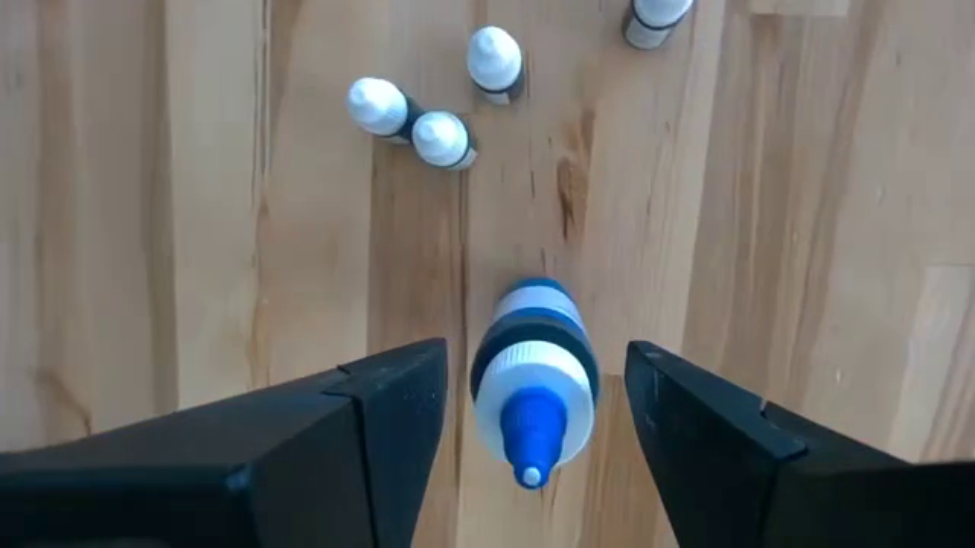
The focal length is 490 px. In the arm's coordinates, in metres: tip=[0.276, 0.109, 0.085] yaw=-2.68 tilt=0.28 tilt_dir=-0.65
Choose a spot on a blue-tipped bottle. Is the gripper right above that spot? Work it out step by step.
Blue-tipped bottle: at (530, 379)
Going straight down, the gripper lands at: (545, 359)
Offset right in the picture ≈ -0.003 m
Offset up in the picture ≈ -0.004 m
Picture right, in the arm's axes = (cos(yaw), sin(yaw)) = (cos(-2.68), sin(-2.68)) = (-0.895, -0.445)
Picture up, in the arm's axes = (-sin(yaw), cos(yaw)) = (0.445, -0.895)
Move = offset right × picture right + offset up × picture up = -0.003 × (-0.895, -0.445) + (-0.004) × (0.445, -0.895) = (0.001, 0.005) m
Goal = tip + move = (0.276, 0.109) + (0.001, 0.005) = (0.277, 0.114) m
Length of the move = √(0.001² + 0.005²) = 0.005 m
Lined up (within 0.02 m)? 0.005 < 0.02, so yes
